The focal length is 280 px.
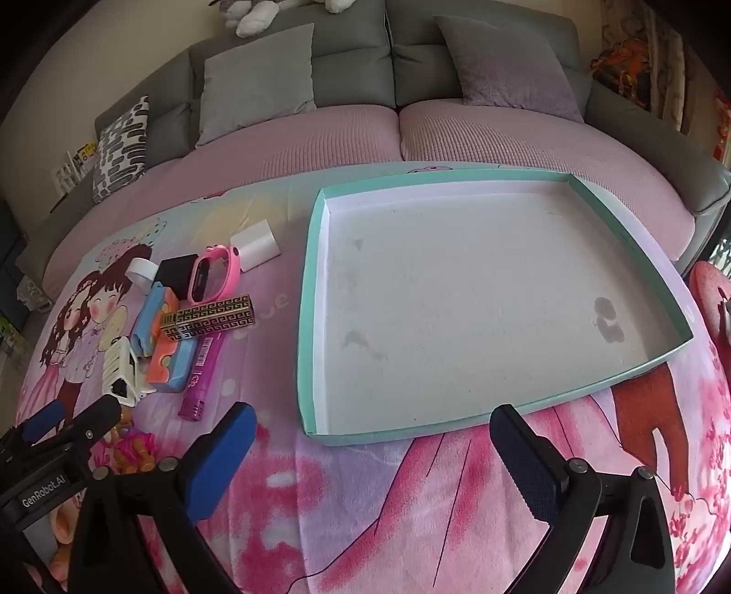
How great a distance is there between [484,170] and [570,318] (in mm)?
173

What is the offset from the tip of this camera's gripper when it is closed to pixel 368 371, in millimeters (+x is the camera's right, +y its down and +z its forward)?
(-3, -6, 44)

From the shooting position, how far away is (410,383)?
165 millimetres

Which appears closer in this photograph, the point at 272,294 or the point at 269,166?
the point at 272,294

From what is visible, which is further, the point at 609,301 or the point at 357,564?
the point at 609,301

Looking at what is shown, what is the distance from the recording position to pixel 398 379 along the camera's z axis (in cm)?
16.8

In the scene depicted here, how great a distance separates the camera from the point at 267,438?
0.512ft

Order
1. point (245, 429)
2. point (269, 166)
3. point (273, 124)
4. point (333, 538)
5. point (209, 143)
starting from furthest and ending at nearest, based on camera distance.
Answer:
point (209, 143), point (273, 124), point (269, 166), point (333, 538), point (245, 429)

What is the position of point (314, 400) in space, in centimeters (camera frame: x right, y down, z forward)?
(-3.3, 4.5, 15.8)

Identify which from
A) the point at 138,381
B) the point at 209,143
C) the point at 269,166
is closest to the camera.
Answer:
the point at 138,381

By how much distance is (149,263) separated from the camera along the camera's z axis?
229 mm

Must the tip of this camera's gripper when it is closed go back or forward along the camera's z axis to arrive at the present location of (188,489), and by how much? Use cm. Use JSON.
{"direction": "back", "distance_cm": 7.3}

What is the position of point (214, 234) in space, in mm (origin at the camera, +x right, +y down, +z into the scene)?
(-190, -108, 294)

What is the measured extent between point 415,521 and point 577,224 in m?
0.30

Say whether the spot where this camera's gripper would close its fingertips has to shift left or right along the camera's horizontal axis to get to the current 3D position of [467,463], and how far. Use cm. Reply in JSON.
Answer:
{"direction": "right", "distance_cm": 5.2}

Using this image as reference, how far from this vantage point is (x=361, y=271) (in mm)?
221

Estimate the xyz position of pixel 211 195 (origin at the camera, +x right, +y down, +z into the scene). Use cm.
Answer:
(-26.7, -21.4, 38.2)

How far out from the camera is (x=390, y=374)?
0.17 meters

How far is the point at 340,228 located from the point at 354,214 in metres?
0.02

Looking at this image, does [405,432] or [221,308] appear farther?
[221,308]

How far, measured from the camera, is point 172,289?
0.741 ft

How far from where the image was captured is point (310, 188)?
12.49 inches

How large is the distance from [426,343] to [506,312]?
0.204ft

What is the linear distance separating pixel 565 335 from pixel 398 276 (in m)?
0.13

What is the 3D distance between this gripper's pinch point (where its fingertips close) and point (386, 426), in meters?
0.03

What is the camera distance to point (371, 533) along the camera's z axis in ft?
0.39

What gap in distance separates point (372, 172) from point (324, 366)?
0.27 m
